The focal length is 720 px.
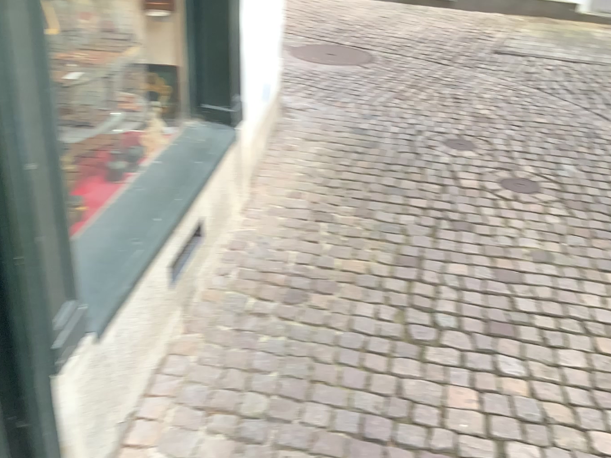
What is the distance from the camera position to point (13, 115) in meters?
1.30

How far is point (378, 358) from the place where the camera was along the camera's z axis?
2356 millimetres

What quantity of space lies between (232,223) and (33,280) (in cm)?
172

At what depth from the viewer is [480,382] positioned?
90.1 inches

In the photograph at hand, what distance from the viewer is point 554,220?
344cm

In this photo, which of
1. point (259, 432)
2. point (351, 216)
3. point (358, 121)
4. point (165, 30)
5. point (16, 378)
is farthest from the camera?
point (358, 121)

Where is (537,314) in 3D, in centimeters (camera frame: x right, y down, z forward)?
(84, 31, 268)

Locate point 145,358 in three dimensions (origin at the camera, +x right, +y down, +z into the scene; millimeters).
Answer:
(-473, 383, 2111)

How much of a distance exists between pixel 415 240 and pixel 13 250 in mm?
2039

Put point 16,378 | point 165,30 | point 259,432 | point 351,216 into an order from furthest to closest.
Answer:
point 351,216
point 165,30
point 259,432
point 16,378

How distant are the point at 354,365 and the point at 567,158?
2464 millimetres

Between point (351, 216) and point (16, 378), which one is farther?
point (351, 216)

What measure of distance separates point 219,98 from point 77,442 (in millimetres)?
1723

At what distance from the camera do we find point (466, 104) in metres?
5.05

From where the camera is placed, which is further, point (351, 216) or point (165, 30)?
point (351, 216)

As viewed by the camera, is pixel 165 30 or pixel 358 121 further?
pixel 358 121

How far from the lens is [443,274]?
2.89m

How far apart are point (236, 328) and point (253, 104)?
1.96 m

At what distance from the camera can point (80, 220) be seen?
2212 millimetres

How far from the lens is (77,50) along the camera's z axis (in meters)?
2.57

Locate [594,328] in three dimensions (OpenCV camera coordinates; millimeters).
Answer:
(1032, 354, 2632)

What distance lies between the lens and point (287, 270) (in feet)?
9.27

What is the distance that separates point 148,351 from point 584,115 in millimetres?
3935
